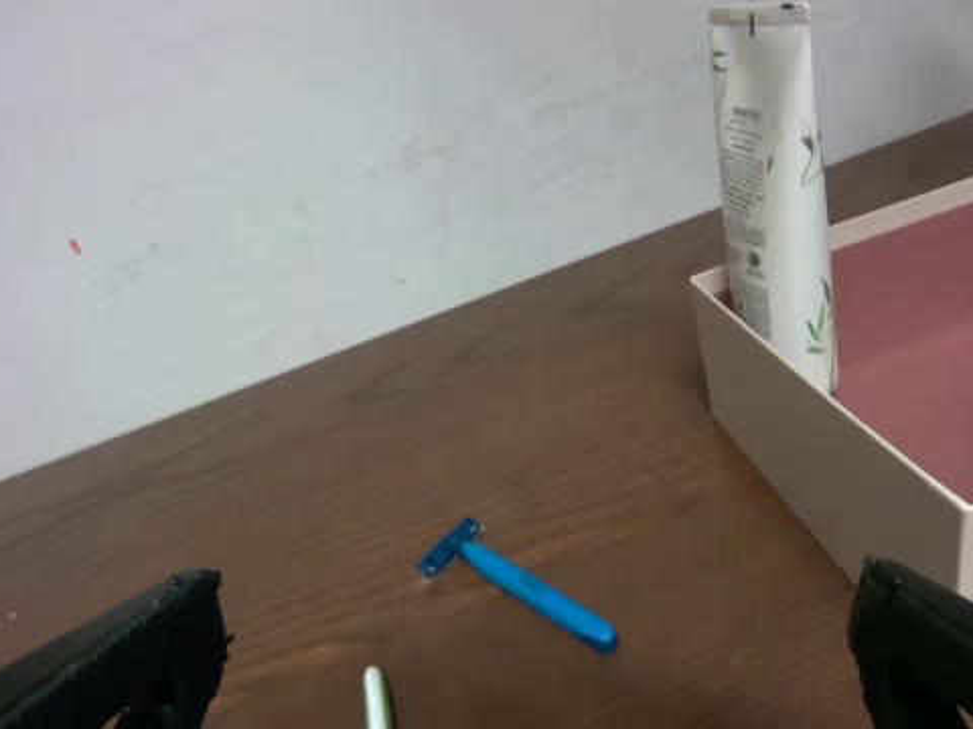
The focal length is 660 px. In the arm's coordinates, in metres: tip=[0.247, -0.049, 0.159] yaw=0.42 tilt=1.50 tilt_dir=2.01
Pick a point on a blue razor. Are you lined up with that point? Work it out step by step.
Blue razor: pixel (574, 618)
Going straight down, the gripper lands: below the picture
Error right in the picture ≈ -0.018 m
Error up in the picture ≈ 0.124 m
Picture right, in the arm's axes = (cos(yaw), sin(yaw)) = (cos(0.42), sin(0.42)) = (0.913, 0.408)
Picture up, in the arm's axes = (-sin(yaw), cos(yaw)) = (-0.408, 0.913)
Move = error right * picture right + error up * picture up = -0.018 * (0.913, 0.408) + 0.124 * (-0.408, 0.913) = (-0.067, 0.106) m
Target = tip + move = (0.247, -0.049) + (-0.067, 0.106) = (0.180, 0.057) m
Length of the move = sqrt((-0.067)^2 + 0.106^2) = 0.125 m
Lined up (within 0.02 m)? 0.125 >= 0.02, so no
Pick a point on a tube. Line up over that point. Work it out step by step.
Tube: pixel (765, 94)
Going straight down, the gripper lands: below the picture
Error right in the picture ≈ 0.107 m
Error up in the picture ≈ 0.230 m
Picture right, in the arm's axes = (cos(yaw), sin(yaw)) = (cos(0.42), sin(0.42)) = (0.913, 0.408)
Picture up, in the arm's axes = (-sin(yaw), cos(yaw)) = (-0.408, 0.913)
Move = error right * picture right + error up * picture up = 0.107 * (0.913, 0.408) + 0.230 * (-0.408, 0.913) = (0.004, 0.254) m
Target = tip + move = (0.247, -0.049) + (0.004, 0.254) = (0.251, 0.205) m
Length of the move = sqrt(0.004^2 + 0.254^2) = 0.254 m
Lined up already (within 0.02 m)? 0.254 >= 0.02, so no
